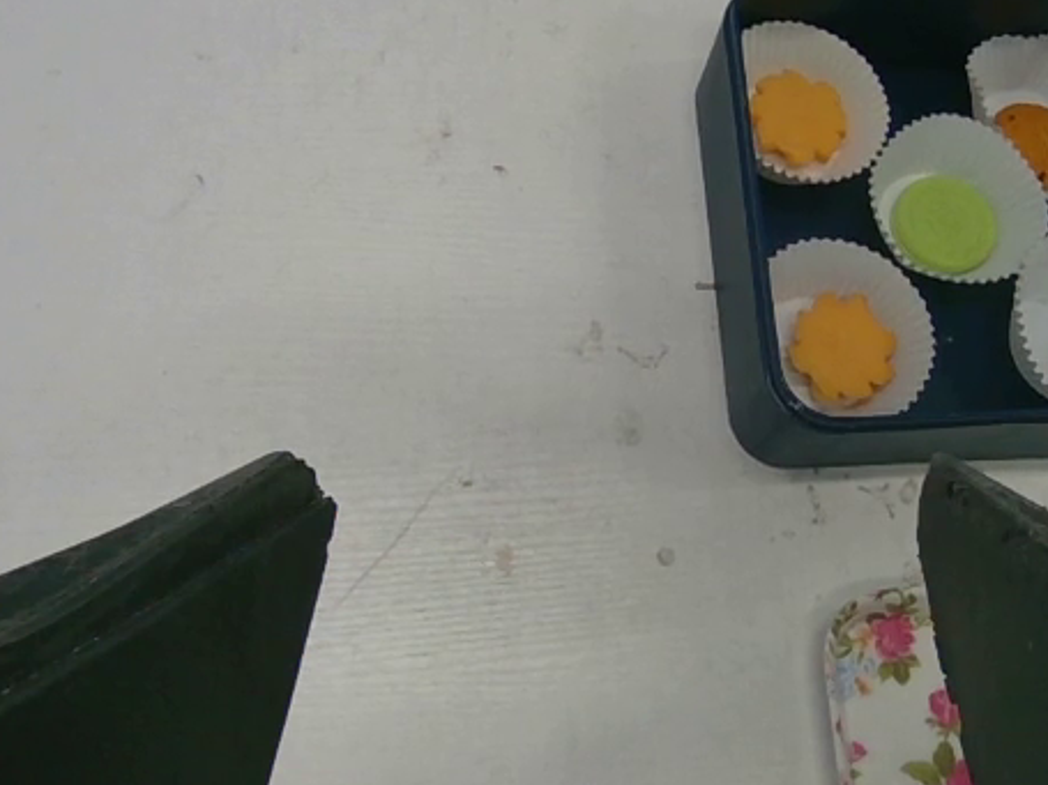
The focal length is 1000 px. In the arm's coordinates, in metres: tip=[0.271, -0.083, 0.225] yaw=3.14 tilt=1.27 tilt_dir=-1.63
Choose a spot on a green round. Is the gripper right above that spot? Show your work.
Green round: at (940, 217)
Spot straight below the gripper: (523, 630)
Gap right in the picture ≈ 0.166 m
Gap up in the picture ≈ 0.171 m
Picture right, in the arm's axes = (cos(yaw), sin(yaw)) = (cos(3.14), sin(3.14)) = (-1.000, 0.002)
Picture up, in the arm's axes = (-sin(yaw), cos(yaw)) = (-0.002, -1.000)
Move = gap right * picture right + gap up * picture up = 0.166 * (-1.000, 0.002) + 0.171 * (-0.002, -1.000) = (-0.166, -0.171) m
Goal = tip + move = (0.271, -0.083) + (-0.166, -0.171) = (0.105, -0.254) m
Distance to move = sqrt((-0.166)^2 + (-0.171)^2) = 0.238 m
Lined up (within 0.02 m)? 0.238 >= 0.02, so no
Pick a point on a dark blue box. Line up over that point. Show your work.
Dark blue box: at (913, 24)
Spot straight below the gripper: (523, 630)
Gap right in the picture ≈ 0.151 m
Gap up in the picture ≈ 0.250 m
Picture right, in the arm's axes = (cos(yaw), sin(yaw)) = (cos(3.14), sin(3.14)) = (-1.000, 0.002)
Picture up, in the arm's axes = (-sin(yaw), cos(yaw)) = (-0.002, -1.000)
Move = gap right * picture right + gap up * picture up = 0.151 * (-1.000, 0.002) + 0.250 * (-0.002, -1.000) = (-0.151, -0.250) m
Goal = tip + move = (0.271, -0.083) + (-0.151, -0.250) = (0.120, -0.333) m
Distance to move = sqrt((-0.151)^2 + (-0.250)^2) = 0.292 m
Lined up before the move (within 0.02 m)? 0.292 >= 0.02, so no
